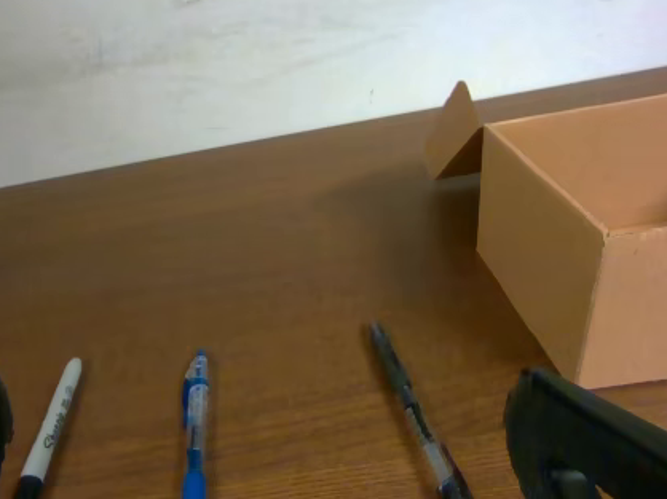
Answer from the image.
To switch this shot from landscape to portrait, suppose you rotate it a quarter turn to the right, clockwise. Would the blue pen at (x=197, y=385) then sit below or above the marker at (x=37, y=461)? Answer in JSON.
Answer:
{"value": "below"}
Counting items across the picture from one side, which side, left or right, should you count from for the blue pen at (x=197, y=385) to be counted before the marker at (x=37, y=461)? Answer in JSON.
Answer:
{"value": "right"}
